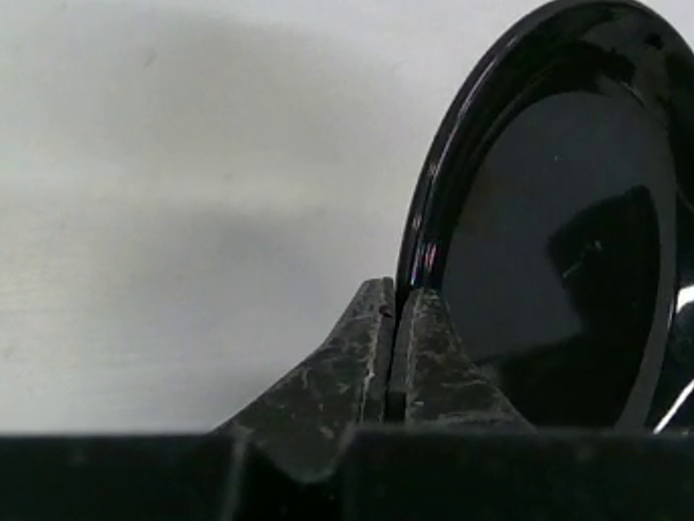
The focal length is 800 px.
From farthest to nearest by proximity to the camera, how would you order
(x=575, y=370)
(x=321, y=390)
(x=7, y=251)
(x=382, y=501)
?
(x=7, y=251) → (x=575, y=370) → (x=321, y=390) → (x=382, y=501)

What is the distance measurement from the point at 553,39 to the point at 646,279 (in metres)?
0.08

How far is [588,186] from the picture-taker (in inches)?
7.91

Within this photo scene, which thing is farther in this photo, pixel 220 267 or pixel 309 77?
pixel 309 77

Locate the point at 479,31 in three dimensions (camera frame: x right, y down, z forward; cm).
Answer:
(6.5, -11.3, 38.0)

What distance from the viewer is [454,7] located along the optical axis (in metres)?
0.38

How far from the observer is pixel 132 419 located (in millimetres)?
278

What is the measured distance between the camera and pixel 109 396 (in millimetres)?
276

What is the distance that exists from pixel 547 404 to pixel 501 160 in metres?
0.06

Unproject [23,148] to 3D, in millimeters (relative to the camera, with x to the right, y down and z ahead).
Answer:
(-107, -38, 274)

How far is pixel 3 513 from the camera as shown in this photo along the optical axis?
0.04 meters

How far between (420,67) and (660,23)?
0.562 feet

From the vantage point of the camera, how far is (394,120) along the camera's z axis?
348 millimetres

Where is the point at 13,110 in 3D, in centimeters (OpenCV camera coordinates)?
(-11.1, -5.1, 27.4)

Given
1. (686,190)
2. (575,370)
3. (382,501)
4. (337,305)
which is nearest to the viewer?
(382,501)

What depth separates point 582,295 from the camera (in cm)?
20.3

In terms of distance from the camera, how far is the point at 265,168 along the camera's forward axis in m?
0.32

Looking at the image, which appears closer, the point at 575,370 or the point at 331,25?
the point at 575,370

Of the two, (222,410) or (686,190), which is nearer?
(686,190)

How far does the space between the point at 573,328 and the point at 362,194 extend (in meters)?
0.15

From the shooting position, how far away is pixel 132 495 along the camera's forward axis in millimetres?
35

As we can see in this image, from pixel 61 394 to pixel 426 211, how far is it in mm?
170

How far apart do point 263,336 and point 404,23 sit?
0.16m
